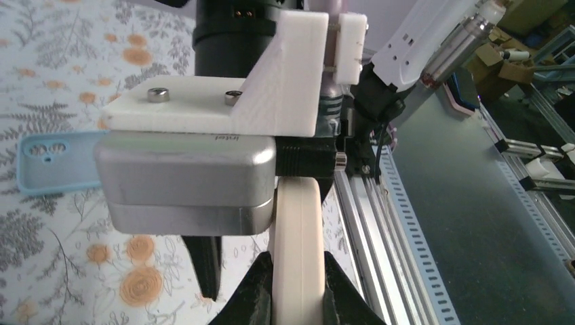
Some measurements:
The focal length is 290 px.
Taking pixel [170, 87] as the reference, pixel [531, 127] is farther away by 2494 mm.
In camera coordinates, pixel [148, 217] has a depth of 70 mm.
Measured from the camera, pixel [285, 271] is 67 mm away.
Seen from the camera, pixel [125, 210] lies at a depth of 69 mm.
In this image, pixel [327, 206] is behind pixel [331, 109] by roughly 372 mm.
